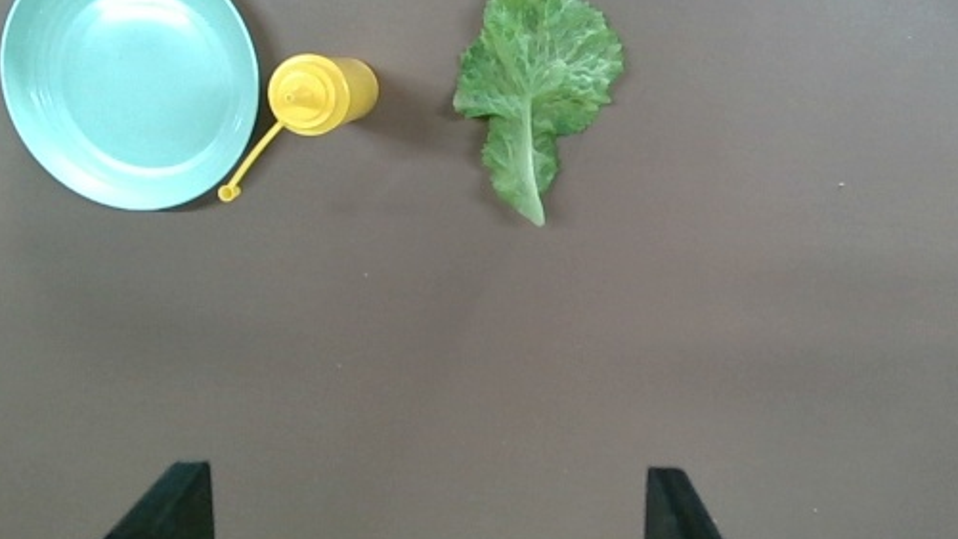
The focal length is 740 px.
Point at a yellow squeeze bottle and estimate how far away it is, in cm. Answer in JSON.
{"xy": [318, 94], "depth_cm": 42.5}
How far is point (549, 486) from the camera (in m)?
0.63
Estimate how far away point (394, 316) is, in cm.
61.0
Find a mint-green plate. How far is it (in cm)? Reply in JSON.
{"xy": [130, 71], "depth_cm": 57.3}
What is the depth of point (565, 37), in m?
0.55
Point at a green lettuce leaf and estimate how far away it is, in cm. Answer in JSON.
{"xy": [540, 90], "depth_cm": 54.7}
